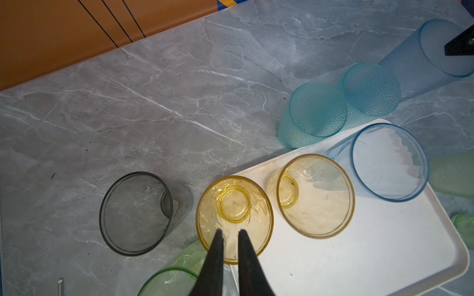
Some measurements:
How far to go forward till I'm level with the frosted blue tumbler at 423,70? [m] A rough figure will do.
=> 0.16 metres.
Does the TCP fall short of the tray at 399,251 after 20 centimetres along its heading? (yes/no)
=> No.
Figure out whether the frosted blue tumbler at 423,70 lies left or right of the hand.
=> Should be right.
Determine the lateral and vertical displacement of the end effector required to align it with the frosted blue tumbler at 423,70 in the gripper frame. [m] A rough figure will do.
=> It's 0.25 metres right and 0.07 metres up in the gripper's frame.
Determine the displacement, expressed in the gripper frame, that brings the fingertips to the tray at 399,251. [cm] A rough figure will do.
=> In the tool frame, the offset from the fingertips to the tray at 399,251 is 29 centimetres right, 20 centimetres down and 12 centimetres forward.
